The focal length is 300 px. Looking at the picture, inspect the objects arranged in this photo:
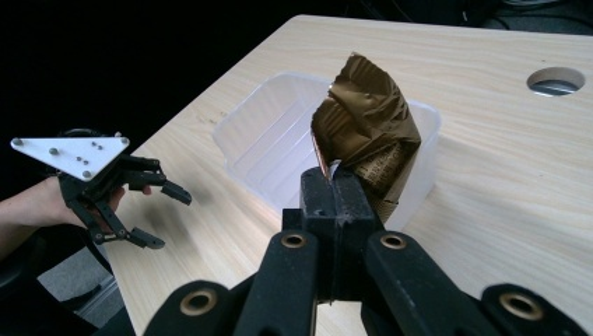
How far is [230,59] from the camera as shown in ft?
3.475

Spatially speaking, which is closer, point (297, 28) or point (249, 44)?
point (297, 28)

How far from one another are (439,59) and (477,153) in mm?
169

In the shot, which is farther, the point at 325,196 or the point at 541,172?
the point at 541,172

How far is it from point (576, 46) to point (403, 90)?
0.185 m

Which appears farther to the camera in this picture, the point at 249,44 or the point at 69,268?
the point at 69,268

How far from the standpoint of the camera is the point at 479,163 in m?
0.302

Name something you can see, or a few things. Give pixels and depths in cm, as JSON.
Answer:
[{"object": "brown bag", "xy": [367, 129], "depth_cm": 10.2}]

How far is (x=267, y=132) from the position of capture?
0.410 metres

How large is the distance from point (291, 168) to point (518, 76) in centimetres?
28.6

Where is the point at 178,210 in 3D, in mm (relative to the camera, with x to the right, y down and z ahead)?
(-170, 61, 441)

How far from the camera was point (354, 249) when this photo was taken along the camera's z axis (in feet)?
0.257

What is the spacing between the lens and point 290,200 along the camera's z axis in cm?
36.4

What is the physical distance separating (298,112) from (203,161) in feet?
0.582

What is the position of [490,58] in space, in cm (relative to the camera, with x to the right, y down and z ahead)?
(24.4, -13.9, 37.8)

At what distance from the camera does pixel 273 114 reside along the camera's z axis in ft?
1.341

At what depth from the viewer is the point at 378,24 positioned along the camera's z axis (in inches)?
20.47

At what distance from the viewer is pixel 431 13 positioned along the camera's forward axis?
130.8 centimetres
